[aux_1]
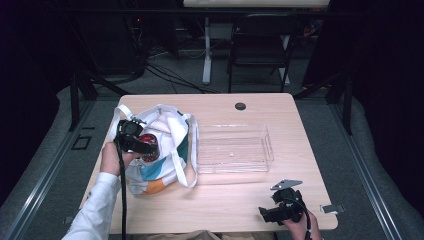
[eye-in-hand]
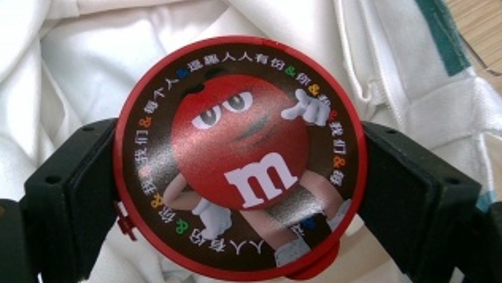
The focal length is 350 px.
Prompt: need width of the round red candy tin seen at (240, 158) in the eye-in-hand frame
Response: Around 6.6 cm.

